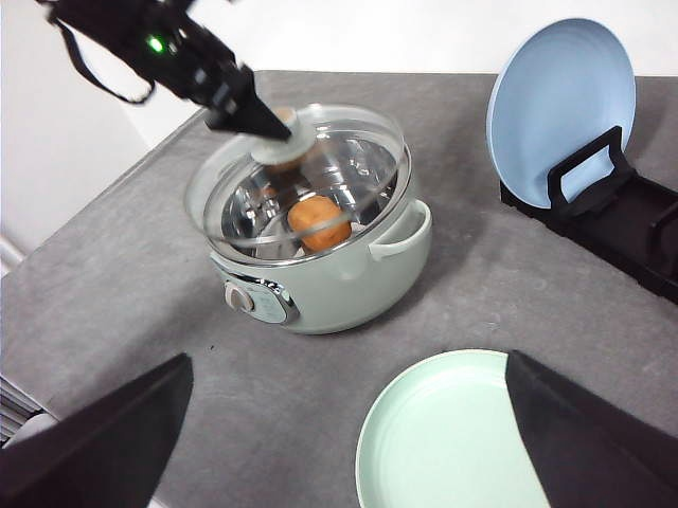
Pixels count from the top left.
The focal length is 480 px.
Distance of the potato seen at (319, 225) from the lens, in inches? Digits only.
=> 20.5
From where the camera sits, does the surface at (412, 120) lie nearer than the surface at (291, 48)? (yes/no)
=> Yes
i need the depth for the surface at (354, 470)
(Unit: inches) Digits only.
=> 17.1
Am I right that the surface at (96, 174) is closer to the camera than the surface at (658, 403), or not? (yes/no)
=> No
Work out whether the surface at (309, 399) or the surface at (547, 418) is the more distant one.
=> surface at (309, 399)
